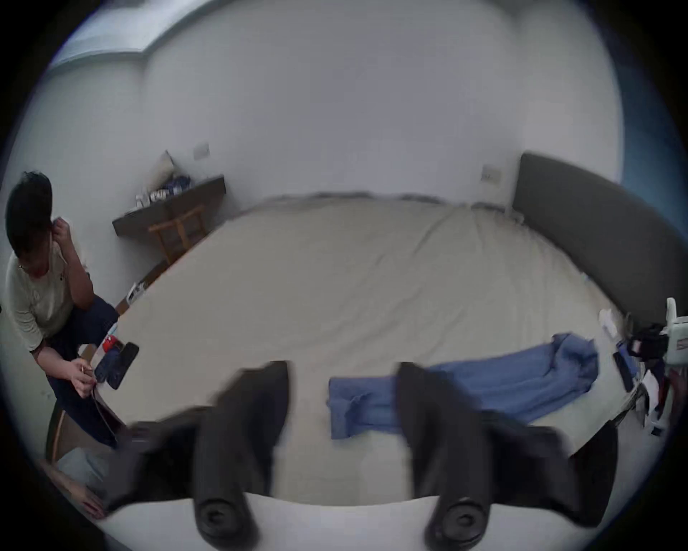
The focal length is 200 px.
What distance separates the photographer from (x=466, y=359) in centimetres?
34.3

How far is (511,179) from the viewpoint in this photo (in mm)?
1093

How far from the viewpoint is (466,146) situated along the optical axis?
1.043m

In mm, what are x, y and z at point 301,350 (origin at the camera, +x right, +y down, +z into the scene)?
(-85, 149, 388)

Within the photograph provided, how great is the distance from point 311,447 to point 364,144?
4.754 feet

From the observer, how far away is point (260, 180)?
133.1 centimetres

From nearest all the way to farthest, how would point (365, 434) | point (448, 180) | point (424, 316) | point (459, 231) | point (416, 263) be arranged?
point (365, 434) < point (424, 316) < point (416, 263) < point (459, 231) < point (448, 180)

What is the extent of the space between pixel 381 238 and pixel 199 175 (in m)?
1.613

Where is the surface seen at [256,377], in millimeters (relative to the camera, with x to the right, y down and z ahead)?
(-42, 49, 84)

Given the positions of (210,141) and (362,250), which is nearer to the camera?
(362,250)

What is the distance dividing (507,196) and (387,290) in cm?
147.7

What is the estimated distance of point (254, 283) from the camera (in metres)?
0.573

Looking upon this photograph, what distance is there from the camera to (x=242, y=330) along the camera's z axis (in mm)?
428

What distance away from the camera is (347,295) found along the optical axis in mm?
519

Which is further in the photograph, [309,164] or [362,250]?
[309,164]

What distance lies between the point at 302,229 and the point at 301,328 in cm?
55.8

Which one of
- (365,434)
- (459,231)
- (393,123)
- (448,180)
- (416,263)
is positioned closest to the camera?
(365,434)

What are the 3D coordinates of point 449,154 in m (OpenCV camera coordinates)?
(0.709, -0.822, 1.104)

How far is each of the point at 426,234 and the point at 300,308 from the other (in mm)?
619

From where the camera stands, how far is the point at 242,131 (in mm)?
1100

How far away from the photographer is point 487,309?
1.476ft

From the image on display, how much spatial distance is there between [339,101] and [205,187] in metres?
1.076
